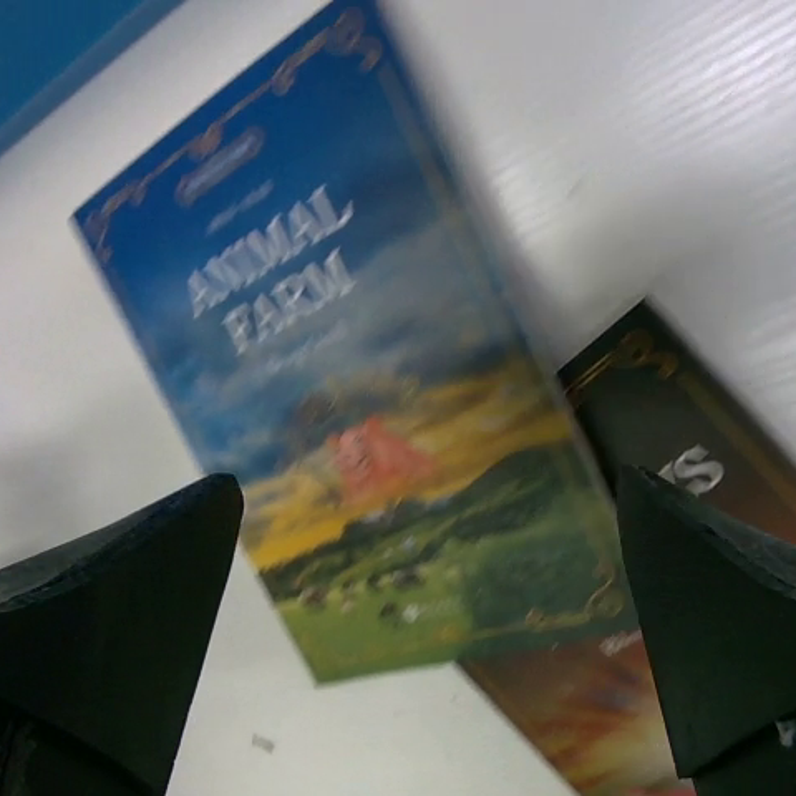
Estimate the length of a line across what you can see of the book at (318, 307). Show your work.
True size: about 22.0 cm
Edges: (216, 95), (485, 652)
Size in pixels = sqrt((485 - 216)^2 + (652 - 95)^2) = 619 px
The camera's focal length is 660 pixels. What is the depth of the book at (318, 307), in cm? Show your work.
Depth = focal length * true size / size in pixels = 660 * 22.0 / 619 = 23.5 cm
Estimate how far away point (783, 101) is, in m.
0.172
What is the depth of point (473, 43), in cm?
19.1
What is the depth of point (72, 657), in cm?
8.3
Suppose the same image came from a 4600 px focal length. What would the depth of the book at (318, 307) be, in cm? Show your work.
Depth = focal length * true size / size in pixels = 4600 * 22.0 / 619 = 163.5 cm
